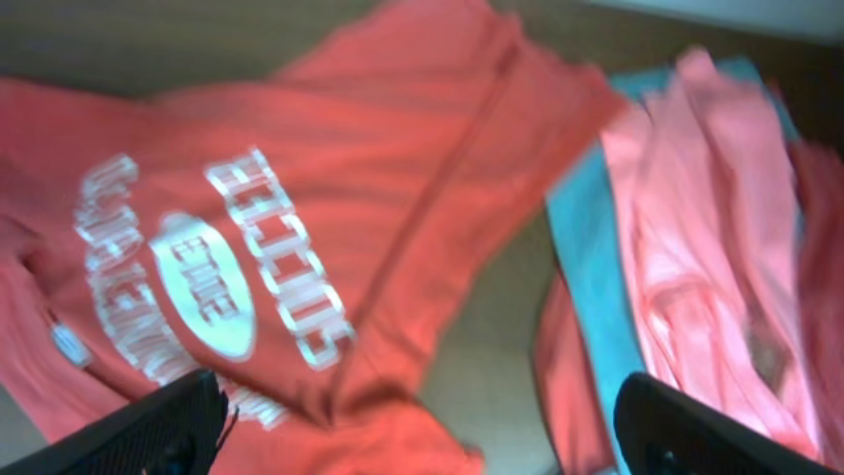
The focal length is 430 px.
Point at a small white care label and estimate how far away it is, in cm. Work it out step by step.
Pixel: (66, 338)
Opposite edges: (54, 326), (86, 365)
Size in the image = sqrt((86 - 54)^2 + (365 - 326)^2) = 50 px
Physical size: about 4.1 cm
Distance = focal length * physical size / size in the image = 430 * 4.1 / 50 = 35.3 cm
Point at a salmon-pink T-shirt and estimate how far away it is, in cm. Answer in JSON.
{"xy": [256, 226], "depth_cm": 38.7}
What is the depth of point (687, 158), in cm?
44.0
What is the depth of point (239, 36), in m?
0.428
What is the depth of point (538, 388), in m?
0.394
